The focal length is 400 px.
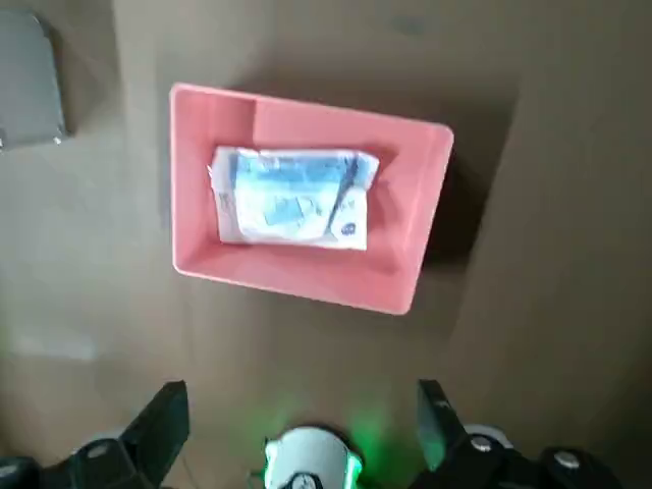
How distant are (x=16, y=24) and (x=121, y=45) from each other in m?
0.116

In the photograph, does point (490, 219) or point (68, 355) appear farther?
point (68, 355)

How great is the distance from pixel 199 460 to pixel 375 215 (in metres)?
0.659

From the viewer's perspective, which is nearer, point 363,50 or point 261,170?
point 363,50

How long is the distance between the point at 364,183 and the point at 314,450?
0.486 meters

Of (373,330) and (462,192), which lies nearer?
(462,192)

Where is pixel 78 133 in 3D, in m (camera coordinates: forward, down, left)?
(0.588, -0.169, 0.373)

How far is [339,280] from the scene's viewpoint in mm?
565

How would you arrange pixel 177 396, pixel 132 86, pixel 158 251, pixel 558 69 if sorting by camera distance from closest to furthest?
1. pixel 177 396
2. pixel 558 69
3. pixel 132 86
4. pixel 158 251

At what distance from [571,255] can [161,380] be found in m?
0.738

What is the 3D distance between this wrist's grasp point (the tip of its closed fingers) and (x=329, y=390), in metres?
0.593

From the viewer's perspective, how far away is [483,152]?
1.712ft

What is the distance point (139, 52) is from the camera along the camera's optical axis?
1.744 feet

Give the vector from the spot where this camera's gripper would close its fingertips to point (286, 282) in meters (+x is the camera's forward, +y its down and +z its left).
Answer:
(0.388, -0.004, 0.047)

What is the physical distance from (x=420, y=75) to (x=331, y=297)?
30.7cm

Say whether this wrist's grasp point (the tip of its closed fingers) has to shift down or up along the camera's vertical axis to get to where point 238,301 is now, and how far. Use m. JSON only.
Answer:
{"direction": "down", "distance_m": 0.038}

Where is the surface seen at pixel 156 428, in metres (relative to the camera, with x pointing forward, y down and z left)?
(0.113, 0.053, 0.049)

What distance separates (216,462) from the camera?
0.824 meters

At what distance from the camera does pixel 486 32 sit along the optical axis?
1.541 ft

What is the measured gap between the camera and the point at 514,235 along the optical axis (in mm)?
559

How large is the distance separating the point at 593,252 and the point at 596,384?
0.781 feet

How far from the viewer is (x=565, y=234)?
54.9 centimetres

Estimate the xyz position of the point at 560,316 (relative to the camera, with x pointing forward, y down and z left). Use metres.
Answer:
(0.597, 0.107, -0.356)

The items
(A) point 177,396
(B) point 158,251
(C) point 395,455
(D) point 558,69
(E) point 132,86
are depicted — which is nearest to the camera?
(A) point 177,396

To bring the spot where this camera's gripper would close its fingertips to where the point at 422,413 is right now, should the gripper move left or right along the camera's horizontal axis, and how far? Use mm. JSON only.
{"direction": "right", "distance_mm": 40}

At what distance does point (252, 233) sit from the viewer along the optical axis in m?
0.597

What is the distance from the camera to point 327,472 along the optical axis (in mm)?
677
